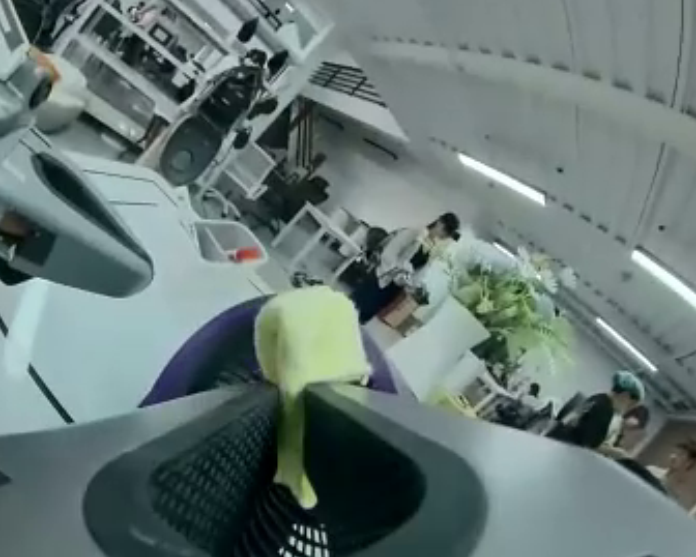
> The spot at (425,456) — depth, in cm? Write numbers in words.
nine centimetres
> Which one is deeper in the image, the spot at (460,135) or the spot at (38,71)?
the spot at (460,135)
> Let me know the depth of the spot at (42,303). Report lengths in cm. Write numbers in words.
nineteen centimetres
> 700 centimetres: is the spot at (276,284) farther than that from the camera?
no
